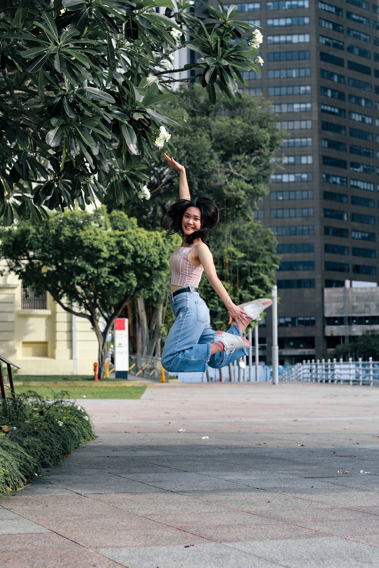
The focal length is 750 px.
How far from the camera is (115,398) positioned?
18.7 metres

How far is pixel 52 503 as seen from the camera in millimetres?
5191

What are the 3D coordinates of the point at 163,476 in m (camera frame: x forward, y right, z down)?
(6.43, -0.22, 1.66)

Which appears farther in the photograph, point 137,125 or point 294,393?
point 294,393

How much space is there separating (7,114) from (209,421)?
23.2ft

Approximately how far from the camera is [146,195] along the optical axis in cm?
786

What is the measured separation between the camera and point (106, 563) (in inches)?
143

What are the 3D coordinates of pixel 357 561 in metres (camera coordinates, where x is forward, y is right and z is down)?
(3.65, 0.82, 1.36)

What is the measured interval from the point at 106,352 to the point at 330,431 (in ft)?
67.8

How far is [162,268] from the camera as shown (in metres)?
28.1

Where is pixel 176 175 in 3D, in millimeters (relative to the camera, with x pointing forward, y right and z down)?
(33844, -575, -4901)

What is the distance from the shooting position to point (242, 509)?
4969 millimetres

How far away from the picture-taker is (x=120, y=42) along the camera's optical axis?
6516 mm

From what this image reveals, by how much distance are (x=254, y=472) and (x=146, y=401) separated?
11.4 metres

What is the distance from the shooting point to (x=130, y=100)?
6.10m

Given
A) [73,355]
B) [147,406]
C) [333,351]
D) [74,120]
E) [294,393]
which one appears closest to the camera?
[74,120]

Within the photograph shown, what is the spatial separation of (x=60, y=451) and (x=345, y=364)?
29.9 m

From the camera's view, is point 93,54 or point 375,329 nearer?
point 93,54

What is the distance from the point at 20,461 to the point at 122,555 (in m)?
2.44

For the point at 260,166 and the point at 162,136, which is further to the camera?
the point at 260,166

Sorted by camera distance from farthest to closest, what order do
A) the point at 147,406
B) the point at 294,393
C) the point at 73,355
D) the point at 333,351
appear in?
the point at 333,351
the point at 73,355
the point at 294,393
the point at 147,406

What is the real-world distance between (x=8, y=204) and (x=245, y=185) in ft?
82.6

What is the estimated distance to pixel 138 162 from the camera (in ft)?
23.3
